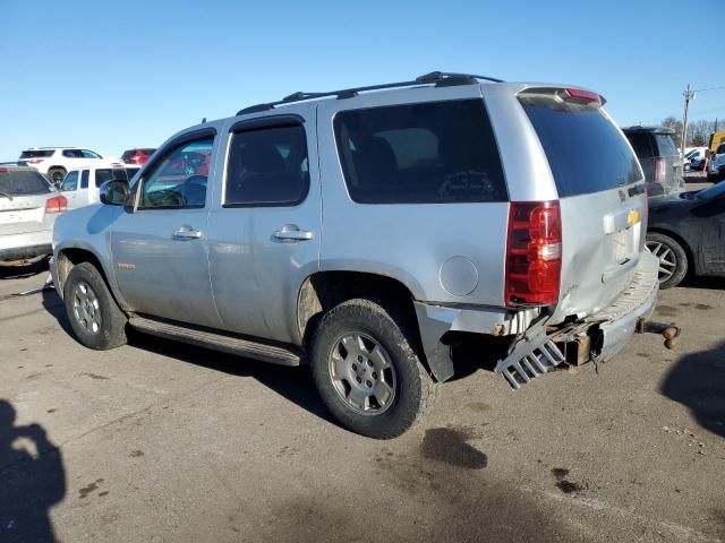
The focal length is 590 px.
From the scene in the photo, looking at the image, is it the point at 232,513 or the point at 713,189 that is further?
the point at 713,189

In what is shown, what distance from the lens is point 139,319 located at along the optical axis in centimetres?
522

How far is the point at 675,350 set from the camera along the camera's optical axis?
4891mm

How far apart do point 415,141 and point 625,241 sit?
60.3 inches

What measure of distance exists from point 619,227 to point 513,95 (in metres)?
1.06

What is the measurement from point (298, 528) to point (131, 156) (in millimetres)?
26019

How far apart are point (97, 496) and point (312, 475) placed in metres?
1.17

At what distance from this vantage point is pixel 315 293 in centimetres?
388

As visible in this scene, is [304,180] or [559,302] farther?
[304,180]

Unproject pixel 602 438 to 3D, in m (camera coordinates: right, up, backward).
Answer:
(1.45, -1.01, -3.54)

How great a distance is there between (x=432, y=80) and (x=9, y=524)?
3.31 meters

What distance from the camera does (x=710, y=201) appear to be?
6473 mm

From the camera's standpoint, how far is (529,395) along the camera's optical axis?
4234 millimetres

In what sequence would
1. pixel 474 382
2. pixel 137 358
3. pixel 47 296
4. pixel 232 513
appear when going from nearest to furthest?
pixel 232 513 → pixel 474 382 → pixel 137 358 → pixel 47 296

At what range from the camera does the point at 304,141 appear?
12.6ft

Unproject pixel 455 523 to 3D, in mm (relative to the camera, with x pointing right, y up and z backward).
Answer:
(449, -1210, -2820)

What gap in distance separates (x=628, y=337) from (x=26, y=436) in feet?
12.9

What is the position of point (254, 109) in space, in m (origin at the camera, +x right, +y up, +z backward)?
(-0.78, 1.17, -4.24)

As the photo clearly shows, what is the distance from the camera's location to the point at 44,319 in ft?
23.2

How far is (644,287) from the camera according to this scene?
4.00 metres

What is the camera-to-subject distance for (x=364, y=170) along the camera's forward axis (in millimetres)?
3543

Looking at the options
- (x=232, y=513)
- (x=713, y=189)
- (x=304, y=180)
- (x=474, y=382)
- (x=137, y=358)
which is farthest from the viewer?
(x=713, y=189)

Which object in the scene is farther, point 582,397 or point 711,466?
point 582,397
